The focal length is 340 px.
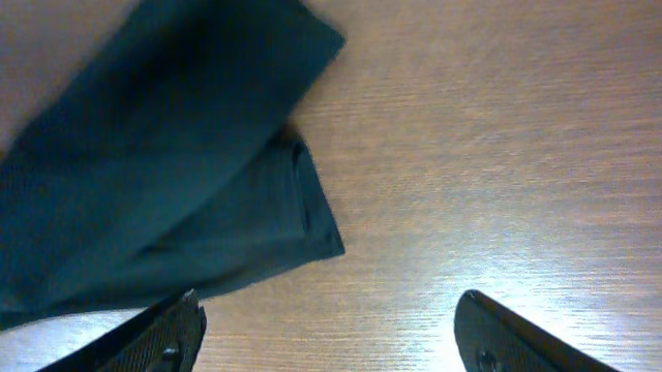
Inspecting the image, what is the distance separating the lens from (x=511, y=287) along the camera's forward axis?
7.70 inches

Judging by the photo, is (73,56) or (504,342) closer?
(504,342)

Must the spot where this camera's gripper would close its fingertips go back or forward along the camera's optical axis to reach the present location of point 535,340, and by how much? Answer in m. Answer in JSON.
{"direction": "back", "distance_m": 0.031}

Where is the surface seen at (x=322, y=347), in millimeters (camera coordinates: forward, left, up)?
(211, 4, -103)

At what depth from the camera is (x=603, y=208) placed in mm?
187

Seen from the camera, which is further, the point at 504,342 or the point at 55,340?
the point at 55,340

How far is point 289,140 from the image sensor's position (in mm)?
204

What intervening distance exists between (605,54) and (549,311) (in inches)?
5.81

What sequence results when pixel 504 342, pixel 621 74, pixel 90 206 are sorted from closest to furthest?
pixel 504 342 → pixel 621 74 → pixel 90 206

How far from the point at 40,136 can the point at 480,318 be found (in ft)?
0.897

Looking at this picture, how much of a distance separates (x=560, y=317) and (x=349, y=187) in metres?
0.144

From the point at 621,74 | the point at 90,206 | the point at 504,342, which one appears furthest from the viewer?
the point at 90,206

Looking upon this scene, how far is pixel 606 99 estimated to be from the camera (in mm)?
183

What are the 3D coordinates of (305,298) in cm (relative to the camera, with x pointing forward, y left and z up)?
(21.0, 1.4, -7.1)

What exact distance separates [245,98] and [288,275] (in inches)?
4.39

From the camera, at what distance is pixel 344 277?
0.206 meters

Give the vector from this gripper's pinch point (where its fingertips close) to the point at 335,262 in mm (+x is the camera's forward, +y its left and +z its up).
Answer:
(111, -5, -13)

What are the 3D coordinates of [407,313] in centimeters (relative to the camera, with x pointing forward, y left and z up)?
(20.3, -4.8, -7.8)

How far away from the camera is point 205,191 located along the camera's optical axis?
20.6 centimetres

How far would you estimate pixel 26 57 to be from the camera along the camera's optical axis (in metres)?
0.220

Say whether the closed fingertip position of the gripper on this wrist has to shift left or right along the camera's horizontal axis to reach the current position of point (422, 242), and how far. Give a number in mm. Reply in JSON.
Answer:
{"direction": "right", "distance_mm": 56}

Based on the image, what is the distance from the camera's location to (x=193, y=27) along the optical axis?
0.652 ft

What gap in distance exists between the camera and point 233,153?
20.3 cm

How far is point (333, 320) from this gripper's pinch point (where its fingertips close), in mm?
125

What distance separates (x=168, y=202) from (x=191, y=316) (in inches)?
5.33

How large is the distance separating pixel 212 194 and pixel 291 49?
9.9 cm

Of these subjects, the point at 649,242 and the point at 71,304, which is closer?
the point at 649,242
